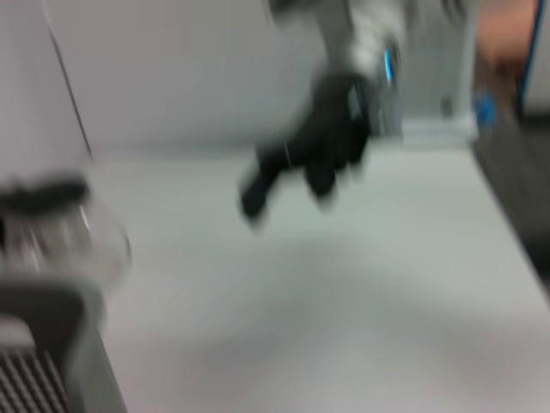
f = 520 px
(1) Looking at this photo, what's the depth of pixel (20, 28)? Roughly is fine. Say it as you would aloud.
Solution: Sixty-six centimetres.
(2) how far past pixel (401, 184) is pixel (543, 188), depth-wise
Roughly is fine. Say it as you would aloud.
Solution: One hundred ten centimetres.
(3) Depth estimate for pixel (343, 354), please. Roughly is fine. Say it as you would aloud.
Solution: Forty-five centimetres.
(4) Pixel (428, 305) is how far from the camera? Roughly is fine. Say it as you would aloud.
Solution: Forty-nine centimetres.
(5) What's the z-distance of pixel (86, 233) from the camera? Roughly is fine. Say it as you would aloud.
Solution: Fifty-seven centimetres.
